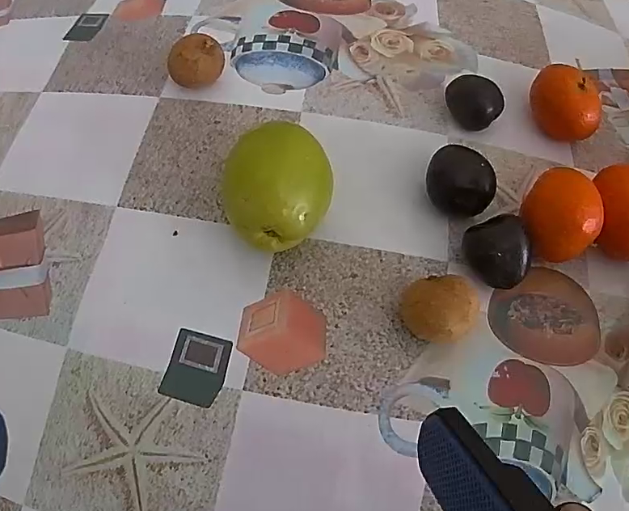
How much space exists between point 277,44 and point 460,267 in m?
0.139

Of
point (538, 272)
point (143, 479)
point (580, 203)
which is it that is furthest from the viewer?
point (538, 272)

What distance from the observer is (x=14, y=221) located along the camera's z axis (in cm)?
18.4

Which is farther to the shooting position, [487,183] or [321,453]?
[487,183]

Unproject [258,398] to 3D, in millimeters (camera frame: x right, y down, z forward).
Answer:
(-18, 47, 160)

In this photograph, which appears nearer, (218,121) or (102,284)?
(102,284)

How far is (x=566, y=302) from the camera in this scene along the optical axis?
0.185 meters

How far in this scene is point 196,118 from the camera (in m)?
0.211

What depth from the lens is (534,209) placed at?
173 mm

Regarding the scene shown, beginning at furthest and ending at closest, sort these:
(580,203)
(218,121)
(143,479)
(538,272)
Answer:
(218,121), (538,272), (580,203), (143,479)

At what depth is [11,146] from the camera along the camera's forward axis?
201 mm

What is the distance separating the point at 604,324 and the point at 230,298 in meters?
0.153

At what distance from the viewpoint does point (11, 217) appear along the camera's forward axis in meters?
0.185

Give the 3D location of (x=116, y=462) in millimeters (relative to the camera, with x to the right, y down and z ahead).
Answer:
(-64, 71, 147)

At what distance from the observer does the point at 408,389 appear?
0.165m

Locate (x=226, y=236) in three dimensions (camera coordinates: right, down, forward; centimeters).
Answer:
(-3.3, -0.7, 18.7)

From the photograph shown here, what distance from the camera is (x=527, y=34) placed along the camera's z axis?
25.1 cm

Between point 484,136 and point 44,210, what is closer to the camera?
point 44,210

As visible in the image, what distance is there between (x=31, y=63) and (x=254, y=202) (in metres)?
0.173

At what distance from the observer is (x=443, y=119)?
0.219 metres

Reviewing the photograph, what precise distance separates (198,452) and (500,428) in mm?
105

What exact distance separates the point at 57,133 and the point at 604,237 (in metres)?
0.246

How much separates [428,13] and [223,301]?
19.6 cm
